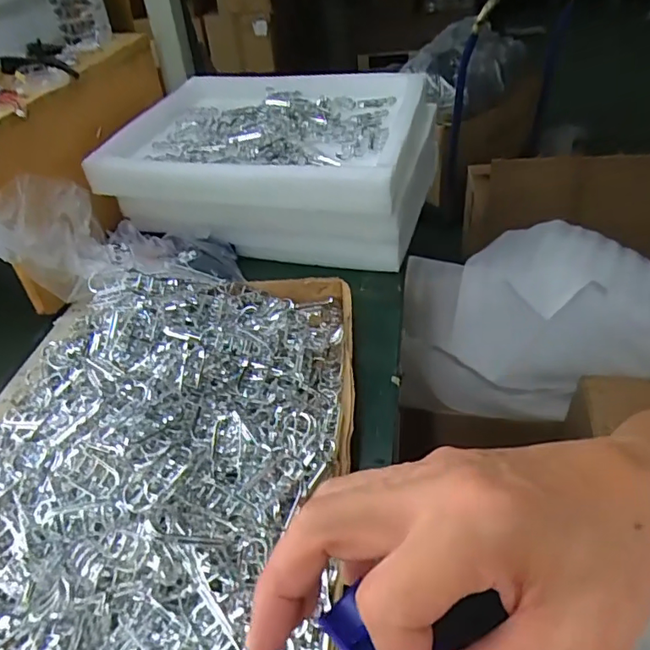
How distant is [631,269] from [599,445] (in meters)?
1.043

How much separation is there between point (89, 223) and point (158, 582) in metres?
0.456

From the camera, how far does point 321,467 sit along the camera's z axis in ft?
1.257

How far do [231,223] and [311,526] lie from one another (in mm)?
495

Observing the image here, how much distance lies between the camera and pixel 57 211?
1.903 feet

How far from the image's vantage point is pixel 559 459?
7.91 inches

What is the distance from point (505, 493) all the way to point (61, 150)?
1.948 feet

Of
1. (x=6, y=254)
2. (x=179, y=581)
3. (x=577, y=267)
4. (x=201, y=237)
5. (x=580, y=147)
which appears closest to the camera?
(x=179, y=581)

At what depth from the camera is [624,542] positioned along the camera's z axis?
0.582ft

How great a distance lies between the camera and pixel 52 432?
391 mm

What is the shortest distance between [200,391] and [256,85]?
0.548 metres

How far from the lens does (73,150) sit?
61.4 cm

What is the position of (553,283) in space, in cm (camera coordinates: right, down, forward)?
(44.1, -8.1, 104.1)

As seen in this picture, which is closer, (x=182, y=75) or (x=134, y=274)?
(x=134, y=274)

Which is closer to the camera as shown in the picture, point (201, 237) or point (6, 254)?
point (6, 254)

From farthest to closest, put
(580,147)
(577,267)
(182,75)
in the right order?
(580,147) → (577,267) → (182,75)

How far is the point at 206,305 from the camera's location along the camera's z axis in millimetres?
534

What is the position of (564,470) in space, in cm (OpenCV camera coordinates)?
(8.6, 5.2, 19.3)

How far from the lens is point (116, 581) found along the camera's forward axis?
31.0 centimetres

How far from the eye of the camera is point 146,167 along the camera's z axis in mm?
593

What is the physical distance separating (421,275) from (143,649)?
40.28 inches

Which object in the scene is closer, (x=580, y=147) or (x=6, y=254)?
(x=6, y=254)

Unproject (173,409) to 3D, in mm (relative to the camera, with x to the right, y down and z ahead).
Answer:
(-112, 63, 401)
